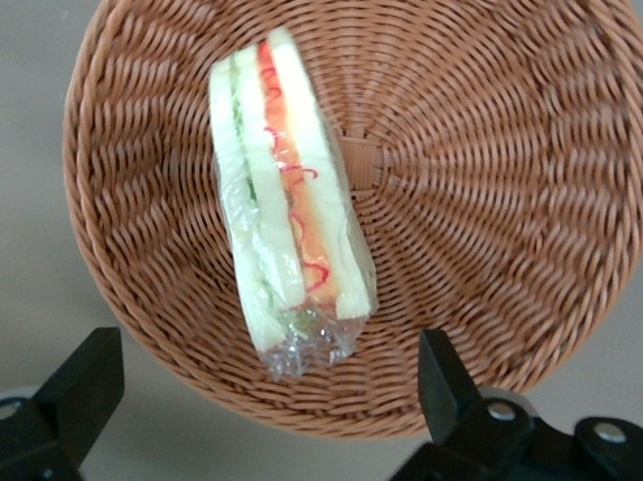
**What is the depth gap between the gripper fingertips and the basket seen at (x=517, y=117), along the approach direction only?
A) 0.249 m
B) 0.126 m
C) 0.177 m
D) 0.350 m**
B

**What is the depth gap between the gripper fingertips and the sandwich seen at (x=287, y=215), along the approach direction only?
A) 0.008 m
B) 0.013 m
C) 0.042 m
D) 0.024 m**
C

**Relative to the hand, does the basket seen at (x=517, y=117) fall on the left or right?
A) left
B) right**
B

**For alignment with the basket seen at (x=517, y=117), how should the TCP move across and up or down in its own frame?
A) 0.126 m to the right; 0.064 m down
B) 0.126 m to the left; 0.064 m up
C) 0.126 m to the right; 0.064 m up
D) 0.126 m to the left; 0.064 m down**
C

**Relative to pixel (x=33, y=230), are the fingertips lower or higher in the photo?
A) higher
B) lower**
B

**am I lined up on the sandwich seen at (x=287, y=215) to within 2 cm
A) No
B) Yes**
A

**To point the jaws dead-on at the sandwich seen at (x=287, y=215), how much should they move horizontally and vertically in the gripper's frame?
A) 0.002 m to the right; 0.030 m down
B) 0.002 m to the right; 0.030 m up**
B

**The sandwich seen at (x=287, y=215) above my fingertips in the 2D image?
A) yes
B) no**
A

